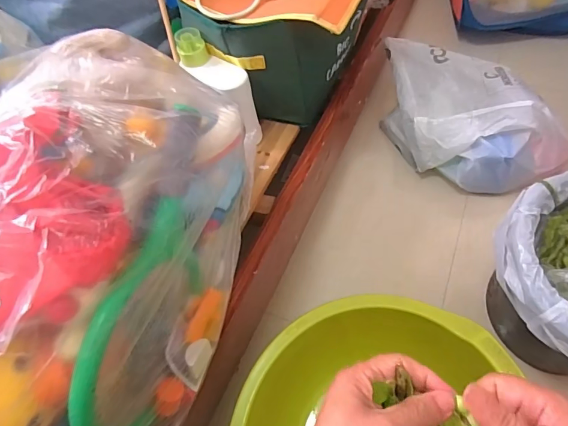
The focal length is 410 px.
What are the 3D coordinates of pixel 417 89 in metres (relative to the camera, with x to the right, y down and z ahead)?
(0.318, -0.293, 0.912)

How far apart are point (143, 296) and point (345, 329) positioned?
476 millimetres

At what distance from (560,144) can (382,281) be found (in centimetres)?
48.2

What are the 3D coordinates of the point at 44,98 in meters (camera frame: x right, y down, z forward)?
(-0.215, -0.105, 0.379)

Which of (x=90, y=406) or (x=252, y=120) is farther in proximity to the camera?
(x=252, y=120)

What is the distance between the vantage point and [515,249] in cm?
54.6

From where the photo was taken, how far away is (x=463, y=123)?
82.7cm

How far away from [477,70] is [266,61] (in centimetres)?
50.3

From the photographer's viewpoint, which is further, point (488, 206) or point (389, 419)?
point (488, 206)

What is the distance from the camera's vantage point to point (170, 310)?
474 mm

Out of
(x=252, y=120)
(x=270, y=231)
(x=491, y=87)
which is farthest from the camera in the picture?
(x=491, y=87)

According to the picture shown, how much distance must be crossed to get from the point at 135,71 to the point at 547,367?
2.611ft

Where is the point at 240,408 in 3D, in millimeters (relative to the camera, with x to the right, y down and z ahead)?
(-56, 263, 583)

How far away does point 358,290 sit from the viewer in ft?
2.828

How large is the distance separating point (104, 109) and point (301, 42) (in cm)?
40.3

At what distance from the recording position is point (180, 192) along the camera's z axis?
43.2 centimetres

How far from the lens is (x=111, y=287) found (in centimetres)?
39.4

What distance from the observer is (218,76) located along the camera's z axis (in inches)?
28.89

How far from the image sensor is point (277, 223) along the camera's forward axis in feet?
2.207

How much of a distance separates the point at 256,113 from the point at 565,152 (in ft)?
2.180

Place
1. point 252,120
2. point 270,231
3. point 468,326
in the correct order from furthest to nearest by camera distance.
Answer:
1. point 252,120
2. point 270,231
3. point 468,326

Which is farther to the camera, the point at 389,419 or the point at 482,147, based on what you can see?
the point at 482,147

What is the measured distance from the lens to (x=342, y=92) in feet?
2.760
